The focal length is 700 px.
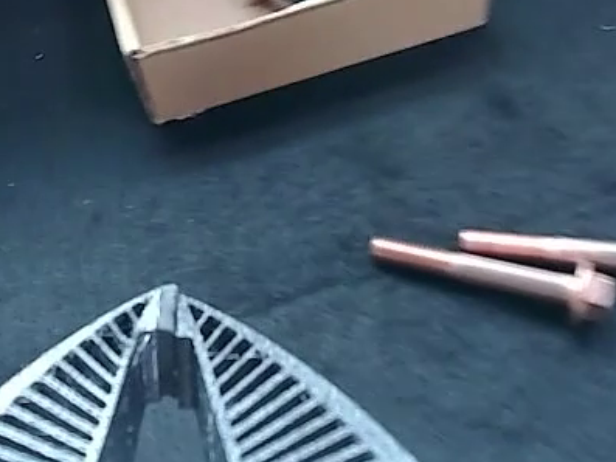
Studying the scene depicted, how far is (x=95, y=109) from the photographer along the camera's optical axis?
0.938 feet

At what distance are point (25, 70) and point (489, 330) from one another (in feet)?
0.721

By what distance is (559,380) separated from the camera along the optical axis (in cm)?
22.0

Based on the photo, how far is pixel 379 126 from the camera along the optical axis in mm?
277

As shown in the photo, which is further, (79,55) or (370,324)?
(79,55)

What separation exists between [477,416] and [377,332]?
0.037 m

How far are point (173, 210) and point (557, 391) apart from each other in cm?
13.8

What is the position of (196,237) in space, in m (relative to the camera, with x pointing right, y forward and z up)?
(-0.040, 0.249, -0.003)

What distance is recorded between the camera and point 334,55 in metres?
0.283

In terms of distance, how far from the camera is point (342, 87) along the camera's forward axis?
0.948ft

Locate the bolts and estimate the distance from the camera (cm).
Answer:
[492,273], 23.1 cm

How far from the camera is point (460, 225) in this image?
251 millimetres

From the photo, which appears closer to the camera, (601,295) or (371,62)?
(601,295)

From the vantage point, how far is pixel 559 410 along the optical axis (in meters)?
0.215

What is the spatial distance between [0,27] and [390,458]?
302mm

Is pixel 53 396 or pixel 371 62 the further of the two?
pixel 371 62

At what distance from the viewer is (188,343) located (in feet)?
0.387

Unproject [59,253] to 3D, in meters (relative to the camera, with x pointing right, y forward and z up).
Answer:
(-0.089, 0.246, -0.008)
